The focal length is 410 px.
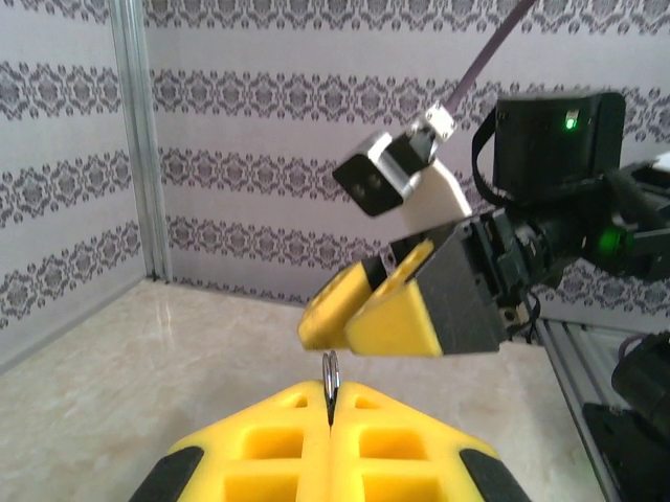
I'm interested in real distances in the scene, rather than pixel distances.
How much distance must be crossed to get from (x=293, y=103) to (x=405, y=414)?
665mm

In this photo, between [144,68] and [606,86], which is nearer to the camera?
[606,86]

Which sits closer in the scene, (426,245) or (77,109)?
(426,245)

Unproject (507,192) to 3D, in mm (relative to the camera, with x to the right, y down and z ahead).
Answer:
(115, -39, 263)

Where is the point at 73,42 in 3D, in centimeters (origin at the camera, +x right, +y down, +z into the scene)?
(-38.0, -31.7, 60.9)

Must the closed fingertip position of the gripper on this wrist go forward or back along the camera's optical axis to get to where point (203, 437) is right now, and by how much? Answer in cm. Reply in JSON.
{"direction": "back", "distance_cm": 2.6}

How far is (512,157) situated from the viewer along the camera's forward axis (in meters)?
0.25

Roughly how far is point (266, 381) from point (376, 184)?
37.4 cm

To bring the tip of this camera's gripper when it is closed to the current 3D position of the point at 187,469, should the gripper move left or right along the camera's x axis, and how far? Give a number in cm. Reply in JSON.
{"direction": "left", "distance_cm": 2.1}

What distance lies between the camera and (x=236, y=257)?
2.667 ft

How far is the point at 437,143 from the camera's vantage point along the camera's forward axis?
0.23 metres

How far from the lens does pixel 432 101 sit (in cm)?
62.2

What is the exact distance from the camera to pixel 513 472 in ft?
1.37

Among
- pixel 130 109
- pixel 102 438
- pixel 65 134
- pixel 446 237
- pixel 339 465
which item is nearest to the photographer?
pixel 339 465

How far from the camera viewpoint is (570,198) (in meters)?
0.27

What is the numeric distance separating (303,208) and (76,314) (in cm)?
41.7

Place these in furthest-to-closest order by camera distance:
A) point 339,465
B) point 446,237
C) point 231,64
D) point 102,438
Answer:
point 231,64, point 102,438, point 446,237, point 339,465

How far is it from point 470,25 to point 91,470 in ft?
2.33

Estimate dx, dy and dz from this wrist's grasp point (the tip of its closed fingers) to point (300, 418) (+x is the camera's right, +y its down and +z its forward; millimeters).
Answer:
(-6, -5, -20)

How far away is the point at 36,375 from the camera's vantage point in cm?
52.3

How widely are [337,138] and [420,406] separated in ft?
1.40

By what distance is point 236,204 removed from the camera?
770 mm

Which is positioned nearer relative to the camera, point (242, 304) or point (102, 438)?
point (102, 438)

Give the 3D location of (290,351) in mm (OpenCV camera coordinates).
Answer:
(-54, 141, 594)

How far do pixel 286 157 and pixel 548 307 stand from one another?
0.51 m

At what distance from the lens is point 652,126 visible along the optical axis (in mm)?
565

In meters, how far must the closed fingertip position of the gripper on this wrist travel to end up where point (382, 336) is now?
0.09
